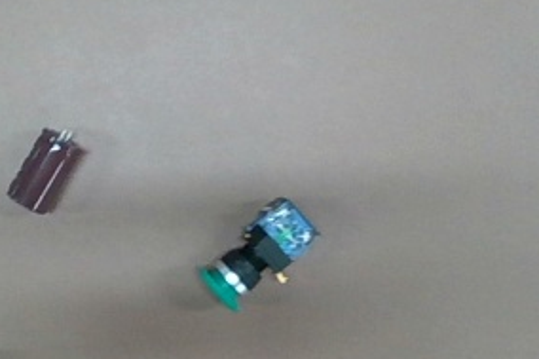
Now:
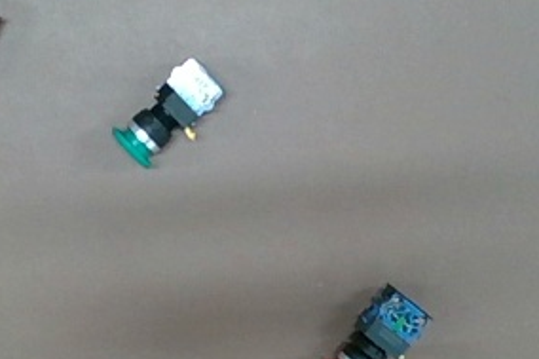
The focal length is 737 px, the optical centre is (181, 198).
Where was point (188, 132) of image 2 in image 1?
[280, 275]
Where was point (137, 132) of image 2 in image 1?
[227, 274]
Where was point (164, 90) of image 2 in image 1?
[256, 232]
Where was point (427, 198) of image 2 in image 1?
[514, 342]
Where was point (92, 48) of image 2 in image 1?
[177, 183]
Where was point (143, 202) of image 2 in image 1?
[224, 341]
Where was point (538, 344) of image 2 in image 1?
out of view
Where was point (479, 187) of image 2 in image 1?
out of view
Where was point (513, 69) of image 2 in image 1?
out of view
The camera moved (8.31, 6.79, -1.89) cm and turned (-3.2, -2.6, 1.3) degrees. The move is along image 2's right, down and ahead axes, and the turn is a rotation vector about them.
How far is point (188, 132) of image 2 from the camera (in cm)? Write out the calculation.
Same point in image 1: (280, 275)
Lens distortion: small
Without the rotation = (280, 275) rotated by (3.2, 2.6, -1.3) degrees = (315, 231)
Parallax in x = 315 - 188 = 127 px
Pixels from centre = 315 - 181 = 134 px
Depth = (focal length * move right - pixels from centre * move ahead) / parallax = (737 * 8.31 - 134 * (-1.89)) / 127 = (6124.47 - (-253.26)) / 127 = 6377.73 / 127 = 50.2 cm
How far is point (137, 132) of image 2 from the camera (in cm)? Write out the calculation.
Same point in image 1: (227, 274)
Lens distortion: small
Without the rotation = (227, 274) rotated by (3.2, 2.6, -1.3) degrees = (262, 231)
Parallax in x = 262 - 137 = 125 px
Pixels from centre = 262 - 181 = 81 px
Depth = (focal length * move right - pixels from centre * move ahead) / parallax = (737 * 8.31 - 81 * (-1.89)) / 125 = (6124.47 - (-153.09)) / 125 = 6277.56 / 125 = 50.2 cm
